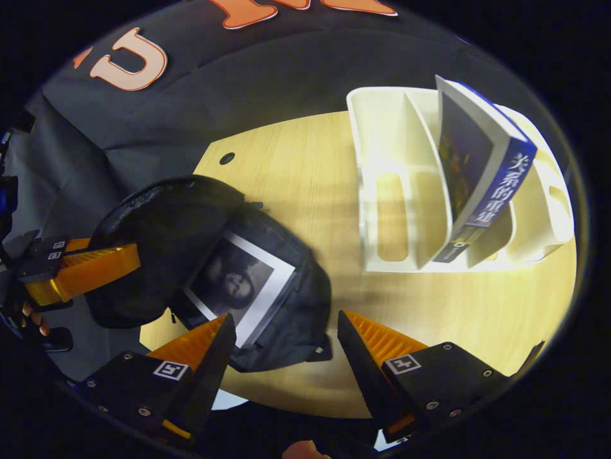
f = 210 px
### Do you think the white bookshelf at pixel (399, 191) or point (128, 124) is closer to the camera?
the white bookshelf at pixel (399, 191)

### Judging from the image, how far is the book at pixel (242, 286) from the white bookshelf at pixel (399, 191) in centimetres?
31.3cm

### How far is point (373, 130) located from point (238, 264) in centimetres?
32.8cm

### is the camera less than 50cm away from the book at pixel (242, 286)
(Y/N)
Y

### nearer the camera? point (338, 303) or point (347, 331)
point (347, 331)

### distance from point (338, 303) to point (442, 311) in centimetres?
15.8cm

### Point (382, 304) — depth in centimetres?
25.4cm

